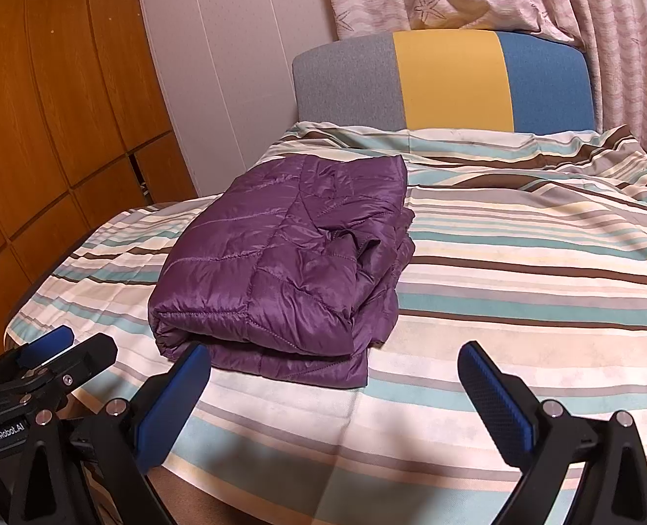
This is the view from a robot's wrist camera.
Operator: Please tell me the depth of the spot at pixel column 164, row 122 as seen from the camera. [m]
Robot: 1.44 m
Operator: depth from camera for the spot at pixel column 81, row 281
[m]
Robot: 0.48 m
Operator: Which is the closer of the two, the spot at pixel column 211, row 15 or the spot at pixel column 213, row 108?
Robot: the spot at pixel column 211, row 15
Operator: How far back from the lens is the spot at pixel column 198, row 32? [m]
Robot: 1.12 m
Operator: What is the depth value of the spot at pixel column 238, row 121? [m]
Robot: 1.42 m
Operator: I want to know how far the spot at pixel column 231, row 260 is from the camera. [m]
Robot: 0.23 m
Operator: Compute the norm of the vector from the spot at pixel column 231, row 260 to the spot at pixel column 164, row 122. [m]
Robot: 1.70 m
